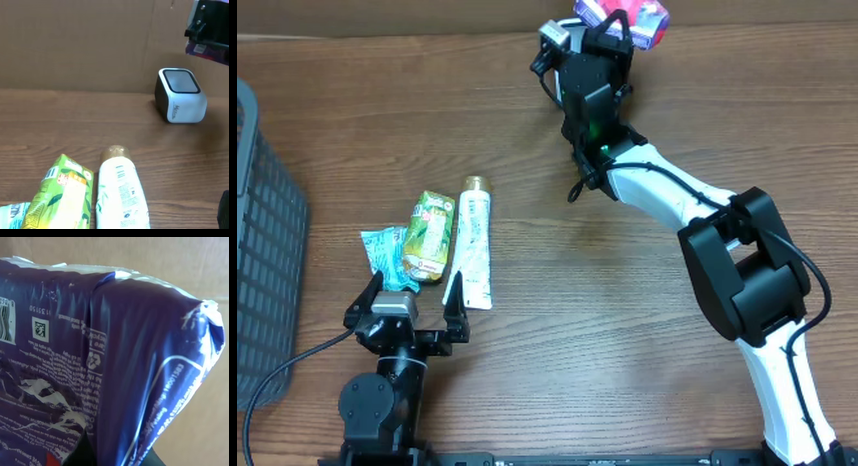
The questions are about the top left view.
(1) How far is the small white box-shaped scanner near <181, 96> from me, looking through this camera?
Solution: 47.7 centimeters.
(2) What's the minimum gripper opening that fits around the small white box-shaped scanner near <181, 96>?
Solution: 11.1 centimeters.
